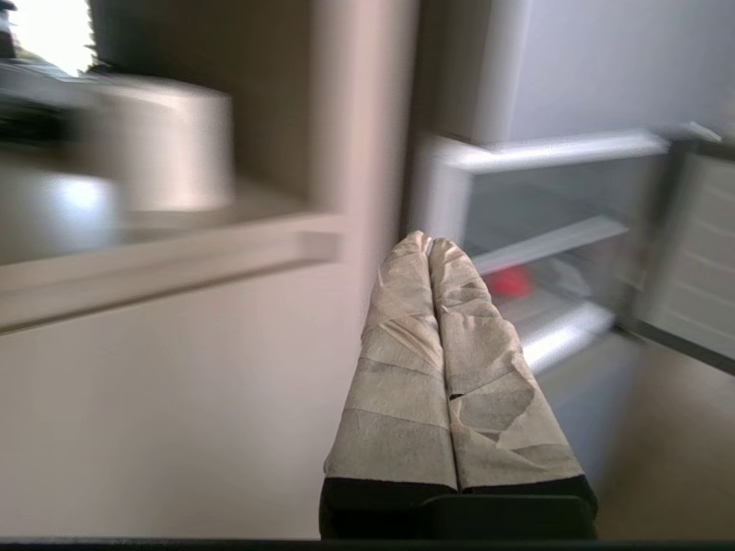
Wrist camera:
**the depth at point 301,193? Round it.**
about 49 centimetres

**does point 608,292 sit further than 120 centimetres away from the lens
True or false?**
false

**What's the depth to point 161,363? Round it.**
about 42 centimetres

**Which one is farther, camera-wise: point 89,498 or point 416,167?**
point 416,167

